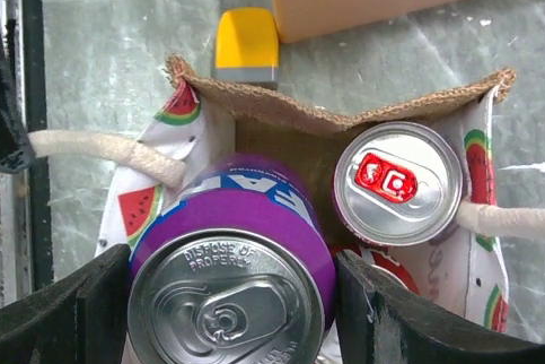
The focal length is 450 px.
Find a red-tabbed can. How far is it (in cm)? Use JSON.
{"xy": [328, 361], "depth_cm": 20.4}
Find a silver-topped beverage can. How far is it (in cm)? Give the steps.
Location: (398, 174)
Edges: (333, 183), (462, 183)
Span in the image = 462 - 333 = 129 px
Actual span: about 5.1 cm
Distance from the camera = focal length * actual span / span in the image = 450 * 5.1 / 129 = 17.8 cm
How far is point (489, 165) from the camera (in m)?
0.163
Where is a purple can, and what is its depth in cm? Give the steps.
Location: (230, 313)
Edges: (133, 281), (334, 281)
Span in the image = 334 - 133 = 201 px
Actual span: about 5.7 cm
Distance from the camera = focal length * actual span / span in the image = 450 * 5.7 / 201 = 12.8 cm
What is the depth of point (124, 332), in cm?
12.8
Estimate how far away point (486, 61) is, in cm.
30.3
